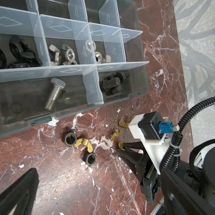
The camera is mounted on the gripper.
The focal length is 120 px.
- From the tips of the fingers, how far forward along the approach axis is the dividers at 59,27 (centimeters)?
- ~16.1 cm
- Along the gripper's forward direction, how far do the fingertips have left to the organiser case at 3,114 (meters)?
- ~0.090 m
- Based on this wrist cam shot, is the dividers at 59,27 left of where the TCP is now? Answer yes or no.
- Yes
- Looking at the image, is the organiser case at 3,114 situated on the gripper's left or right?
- Left
